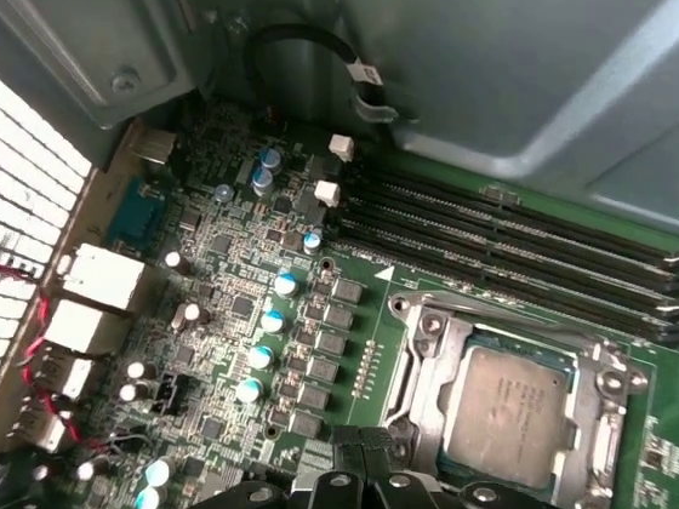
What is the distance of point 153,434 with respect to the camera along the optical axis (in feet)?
0.573

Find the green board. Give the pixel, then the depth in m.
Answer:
(239, 252), 0.192 m

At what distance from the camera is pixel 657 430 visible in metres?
0.183

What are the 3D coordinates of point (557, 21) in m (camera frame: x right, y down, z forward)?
(0.057, -0.061, 0.125)

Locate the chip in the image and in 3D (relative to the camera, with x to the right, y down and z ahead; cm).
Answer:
(512, 404), at (6.2, 5.4, 17.5)

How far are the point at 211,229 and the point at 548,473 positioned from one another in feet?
0.508

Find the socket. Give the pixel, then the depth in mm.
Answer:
[421,325], 181 mm

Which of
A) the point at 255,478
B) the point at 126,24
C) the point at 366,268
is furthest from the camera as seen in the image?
the point at 366,268

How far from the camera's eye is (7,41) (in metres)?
0.107

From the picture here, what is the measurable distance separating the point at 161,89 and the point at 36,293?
0.076 meters

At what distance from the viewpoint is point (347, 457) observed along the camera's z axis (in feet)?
0.418

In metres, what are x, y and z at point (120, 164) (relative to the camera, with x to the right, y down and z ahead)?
(-0.081, -0.033, 0.172)

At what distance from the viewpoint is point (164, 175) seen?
0.186 metres

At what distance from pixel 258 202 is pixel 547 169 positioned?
11.5 centimetres

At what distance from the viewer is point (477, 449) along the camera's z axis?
0.172 metres

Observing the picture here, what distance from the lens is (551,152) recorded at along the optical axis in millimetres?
177

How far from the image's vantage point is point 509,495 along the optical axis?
10.3 centimetres

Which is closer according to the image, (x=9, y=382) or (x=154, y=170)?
(x=9, y=382)

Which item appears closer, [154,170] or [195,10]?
[195,10]

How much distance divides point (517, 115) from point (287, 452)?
0.146 metres
